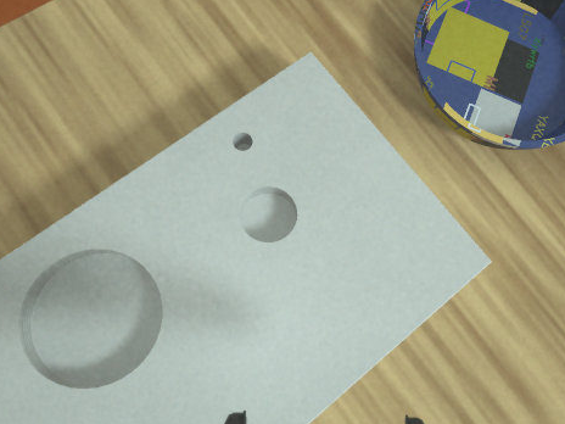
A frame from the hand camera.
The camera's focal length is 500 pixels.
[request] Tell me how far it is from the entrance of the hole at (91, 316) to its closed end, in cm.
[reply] 0.9
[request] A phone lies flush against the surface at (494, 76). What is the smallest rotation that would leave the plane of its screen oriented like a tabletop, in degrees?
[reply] 0
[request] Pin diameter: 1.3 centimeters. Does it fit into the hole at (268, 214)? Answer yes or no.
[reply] yes
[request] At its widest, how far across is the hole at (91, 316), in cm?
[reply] 4.6
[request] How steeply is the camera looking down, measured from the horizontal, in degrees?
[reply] 75
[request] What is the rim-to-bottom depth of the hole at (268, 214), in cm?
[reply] 0.9
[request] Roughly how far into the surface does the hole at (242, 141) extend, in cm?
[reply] 1.1
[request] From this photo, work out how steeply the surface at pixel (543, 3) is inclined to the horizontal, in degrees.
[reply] 69
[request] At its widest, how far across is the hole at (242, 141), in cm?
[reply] 0.7
